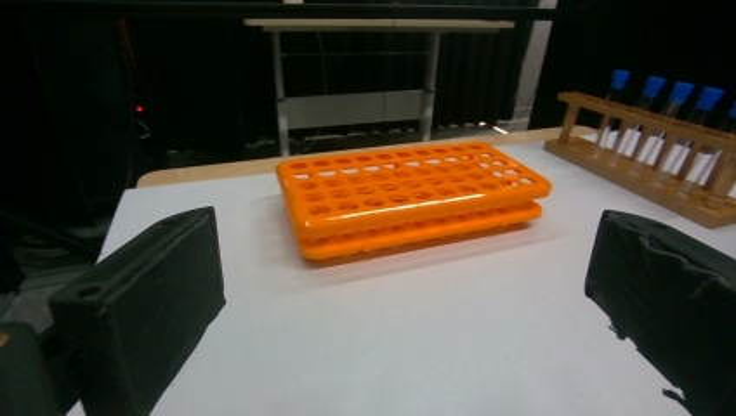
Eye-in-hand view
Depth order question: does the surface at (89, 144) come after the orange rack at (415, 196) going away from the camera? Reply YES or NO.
YES
